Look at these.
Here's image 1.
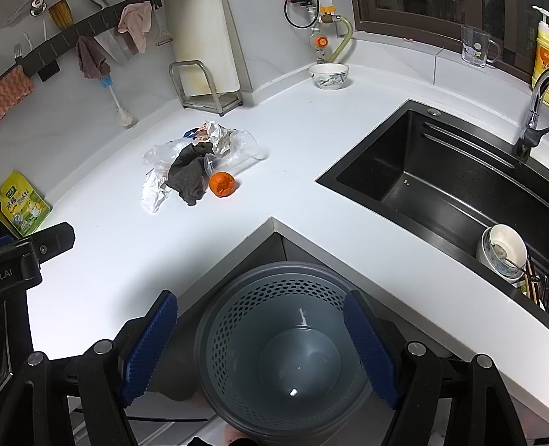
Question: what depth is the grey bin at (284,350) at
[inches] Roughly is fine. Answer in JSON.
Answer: {"result_in": 21}

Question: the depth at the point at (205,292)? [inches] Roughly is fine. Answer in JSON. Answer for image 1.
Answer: {"result_in": 14}

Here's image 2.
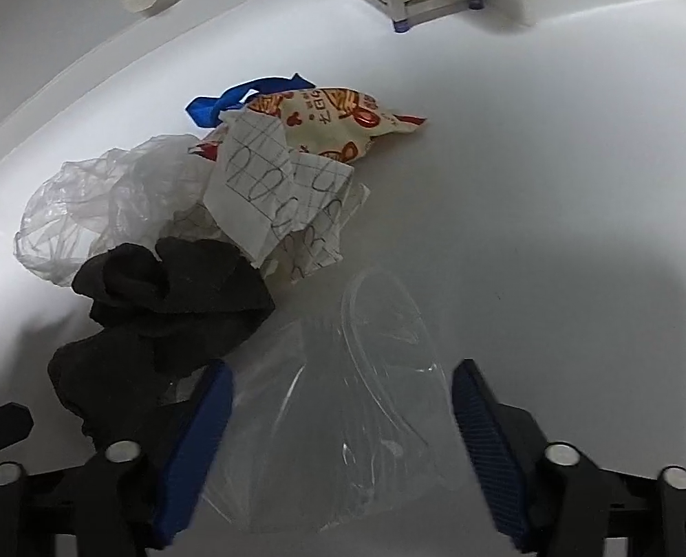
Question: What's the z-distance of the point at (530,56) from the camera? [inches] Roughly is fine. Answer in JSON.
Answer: {"result_in": 9}

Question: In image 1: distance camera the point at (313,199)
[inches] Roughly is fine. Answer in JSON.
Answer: {"result_in": 15}

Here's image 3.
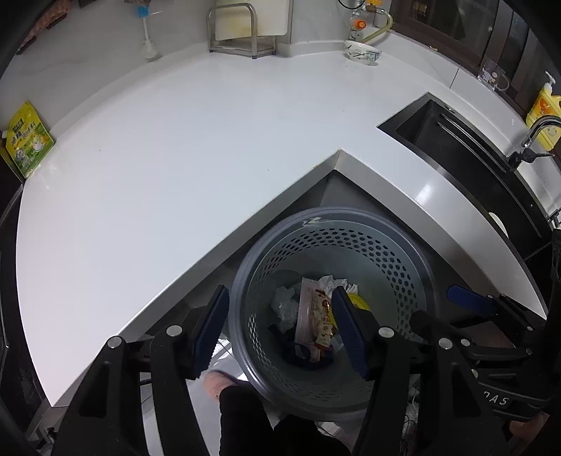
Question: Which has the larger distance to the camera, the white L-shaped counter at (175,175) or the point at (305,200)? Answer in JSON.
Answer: {"result": "point at (305,200)"}

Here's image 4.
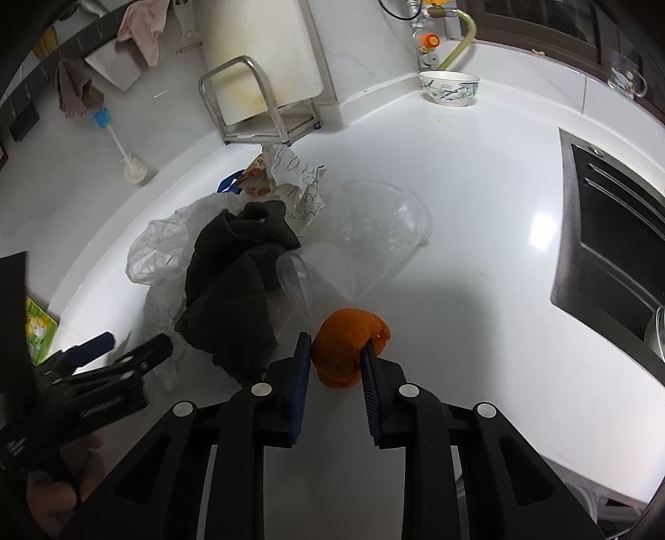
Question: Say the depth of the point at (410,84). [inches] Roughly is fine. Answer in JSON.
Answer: {"result_in": 16}

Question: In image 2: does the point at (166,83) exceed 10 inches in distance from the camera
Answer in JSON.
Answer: {"result": true}

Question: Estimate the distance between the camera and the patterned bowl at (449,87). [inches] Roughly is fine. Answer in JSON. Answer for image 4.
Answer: {"result_in": 12}

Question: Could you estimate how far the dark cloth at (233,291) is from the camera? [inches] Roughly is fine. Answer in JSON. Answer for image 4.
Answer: {"result_in": 6}

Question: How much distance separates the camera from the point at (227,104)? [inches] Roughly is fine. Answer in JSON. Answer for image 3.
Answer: {"result_in": 11}

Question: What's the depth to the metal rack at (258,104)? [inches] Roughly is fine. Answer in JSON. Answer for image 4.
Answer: {"result_in": 12}

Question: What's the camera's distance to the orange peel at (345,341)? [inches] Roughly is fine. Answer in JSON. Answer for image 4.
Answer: {"result_in": 4}

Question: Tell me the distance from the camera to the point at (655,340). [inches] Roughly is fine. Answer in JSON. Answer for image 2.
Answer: {"result_in": 5}

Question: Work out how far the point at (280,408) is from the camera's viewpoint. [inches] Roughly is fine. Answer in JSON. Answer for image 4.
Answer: {"result_in": 3}

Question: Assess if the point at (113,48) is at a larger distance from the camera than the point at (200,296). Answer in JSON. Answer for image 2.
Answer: {"result": true}

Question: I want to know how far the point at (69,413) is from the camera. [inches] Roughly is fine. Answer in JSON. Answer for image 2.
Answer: {"result_in": 7}

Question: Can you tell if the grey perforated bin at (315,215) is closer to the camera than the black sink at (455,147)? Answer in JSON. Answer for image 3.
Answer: {"result": true}

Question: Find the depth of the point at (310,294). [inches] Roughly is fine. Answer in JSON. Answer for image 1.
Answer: {"result_in": 17}

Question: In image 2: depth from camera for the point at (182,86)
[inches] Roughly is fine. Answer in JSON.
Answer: {"result_in": 13}

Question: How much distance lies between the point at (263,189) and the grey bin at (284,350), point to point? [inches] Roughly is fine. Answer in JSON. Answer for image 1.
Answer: {"result_in": 14}

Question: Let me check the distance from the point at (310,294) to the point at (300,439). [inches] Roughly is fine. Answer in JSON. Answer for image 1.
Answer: {"result_in": 10}

